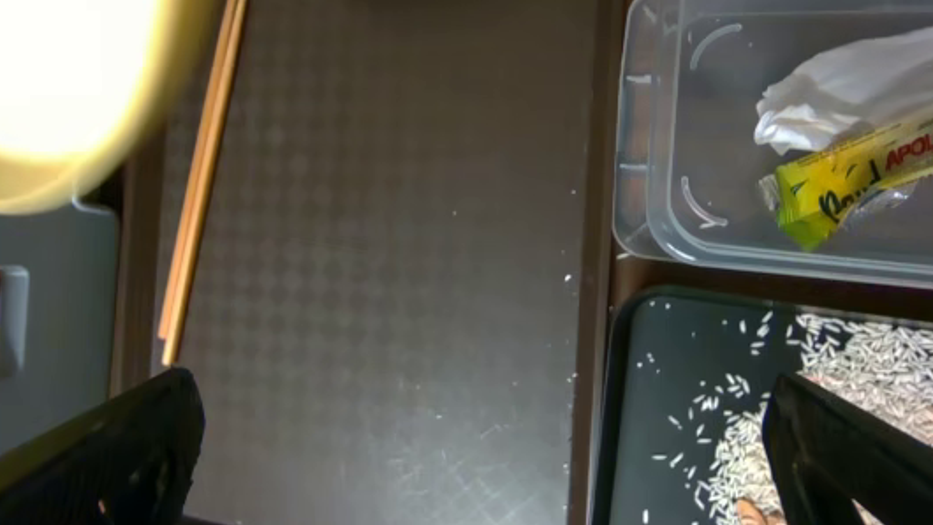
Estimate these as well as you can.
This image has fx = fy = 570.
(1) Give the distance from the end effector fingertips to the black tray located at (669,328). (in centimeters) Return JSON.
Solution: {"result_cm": 21.9}
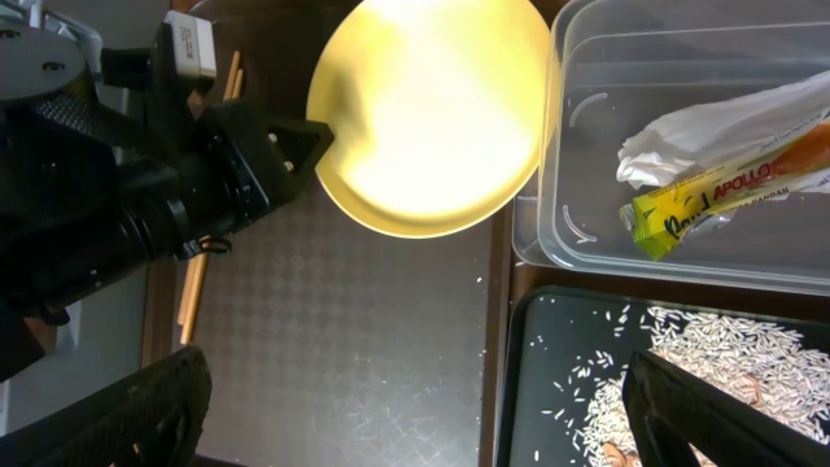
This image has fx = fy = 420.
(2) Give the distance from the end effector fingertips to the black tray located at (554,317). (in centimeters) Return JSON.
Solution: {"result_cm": 21.9}
